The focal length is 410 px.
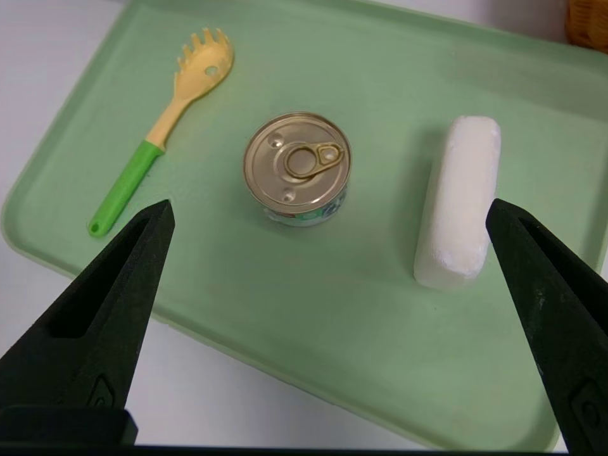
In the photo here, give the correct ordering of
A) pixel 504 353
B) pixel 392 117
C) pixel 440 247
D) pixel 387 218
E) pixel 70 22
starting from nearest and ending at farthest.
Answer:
pixel 440 247
pixel 504 353
pixel 387 218
pixel 392 117
pixel 70 22

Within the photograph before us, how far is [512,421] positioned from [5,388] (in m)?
0.240

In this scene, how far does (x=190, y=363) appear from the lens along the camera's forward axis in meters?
0.256

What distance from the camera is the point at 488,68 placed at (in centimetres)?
28.9

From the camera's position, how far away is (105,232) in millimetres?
281

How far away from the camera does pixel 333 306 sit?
0.254 metres

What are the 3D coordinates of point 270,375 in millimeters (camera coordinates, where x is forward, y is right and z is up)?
(247, -21, -89)

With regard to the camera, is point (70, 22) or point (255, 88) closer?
point (255, 88)

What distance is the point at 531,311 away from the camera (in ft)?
0.318

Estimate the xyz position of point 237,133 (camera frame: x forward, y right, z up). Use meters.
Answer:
(0.301, -0.049, 0.069)

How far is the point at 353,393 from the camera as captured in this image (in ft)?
0.780

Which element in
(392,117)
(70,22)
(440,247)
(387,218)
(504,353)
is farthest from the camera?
(70,22)

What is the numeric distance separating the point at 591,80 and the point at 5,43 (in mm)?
476

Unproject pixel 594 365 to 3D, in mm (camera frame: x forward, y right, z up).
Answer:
(74, 52, -25)

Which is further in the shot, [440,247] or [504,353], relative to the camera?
[504,353]

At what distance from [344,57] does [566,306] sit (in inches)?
10.52

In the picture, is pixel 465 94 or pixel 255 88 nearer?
pixel 465 94

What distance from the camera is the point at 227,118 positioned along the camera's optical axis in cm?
30.6

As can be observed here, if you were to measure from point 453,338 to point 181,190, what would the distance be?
20.4cm

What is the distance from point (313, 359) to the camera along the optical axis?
246 millimetres

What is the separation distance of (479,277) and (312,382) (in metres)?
0.118

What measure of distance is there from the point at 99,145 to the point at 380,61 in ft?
0.730

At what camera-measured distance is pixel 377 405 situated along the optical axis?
234 mm
